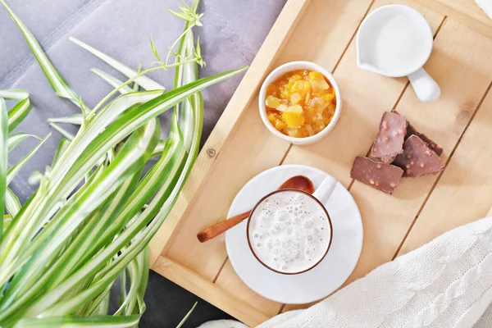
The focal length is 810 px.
The coffee cup is approximately 0.088 m in width.
The span of the white saucer from edge to edge is 0.148 m.
The real-world width of the white ceramic milk jug is close to 0.082 m.
A ruler laid along the chocolate piece at 376,174 would read about 0.053 m.
From the lens, the chocolate piece at 376,174 is about 0.866 m away.
The real-world width of the chocolate piece at 376,174 is close to 0.027 m.
The width of the white bowl is 0.089 m.
